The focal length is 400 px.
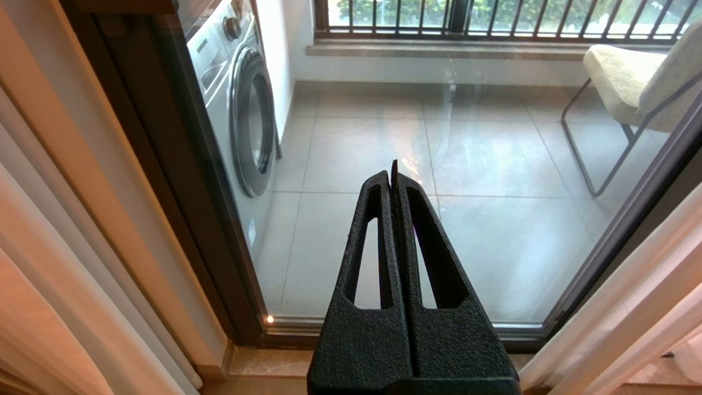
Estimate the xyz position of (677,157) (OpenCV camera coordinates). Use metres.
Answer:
(0.533, -0.065, 0.629)

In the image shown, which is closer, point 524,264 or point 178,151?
point 178,151

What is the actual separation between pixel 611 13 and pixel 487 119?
8.17 inches

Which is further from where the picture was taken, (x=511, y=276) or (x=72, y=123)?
(x=511, y=276)

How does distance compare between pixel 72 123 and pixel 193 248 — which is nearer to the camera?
pixel 72 123

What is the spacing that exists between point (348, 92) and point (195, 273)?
1.600ft

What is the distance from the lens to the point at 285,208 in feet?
2.733

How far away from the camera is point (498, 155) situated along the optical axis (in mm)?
679

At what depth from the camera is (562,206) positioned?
0.733m

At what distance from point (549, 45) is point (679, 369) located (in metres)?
1.107

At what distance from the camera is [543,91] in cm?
58.6

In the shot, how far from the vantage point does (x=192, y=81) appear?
530mm

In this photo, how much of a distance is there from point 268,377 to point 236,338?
0.137 meters

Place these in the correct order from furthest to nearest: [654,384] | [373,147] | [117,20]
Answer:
1. [654,384]
2. [373,147]
3. [117,20]

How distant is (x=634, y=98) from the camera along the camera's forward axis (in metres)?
0.580

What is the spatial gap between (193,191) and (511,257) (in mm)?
657

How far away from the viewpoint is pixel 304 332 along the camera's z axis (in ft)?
3.558

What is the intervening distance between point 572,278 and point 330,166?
63.6cm

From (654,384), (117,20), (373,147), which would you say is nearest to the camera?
(117,20)

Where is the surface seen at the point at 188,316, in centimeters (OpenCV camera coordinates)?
(-32.7, 24.0, 79.0)

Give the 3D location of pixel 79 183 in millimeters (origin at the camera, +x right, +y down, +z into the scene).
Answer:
(-355, -18, 517)

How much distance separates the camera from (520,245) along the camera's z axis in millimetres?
823

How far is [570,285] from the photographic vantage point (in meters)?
0.921
